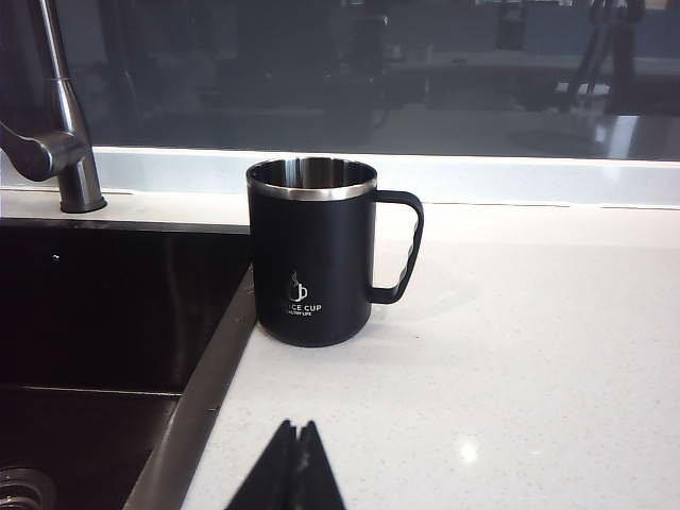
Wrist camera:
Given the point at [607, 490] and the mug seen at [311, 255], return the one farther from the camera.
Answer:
The mug seen at [311, 255].
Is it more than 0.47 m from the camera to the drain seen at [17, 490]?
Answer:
No.
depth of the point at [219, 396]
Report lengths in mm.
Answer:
272 mm.
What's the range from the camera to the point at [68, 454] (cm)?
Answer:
24.9 cm.
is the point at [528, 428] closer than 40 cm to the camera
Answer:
Yes.
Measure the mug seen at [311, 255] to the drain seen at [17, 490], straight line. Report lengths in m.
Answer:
0.186 m.
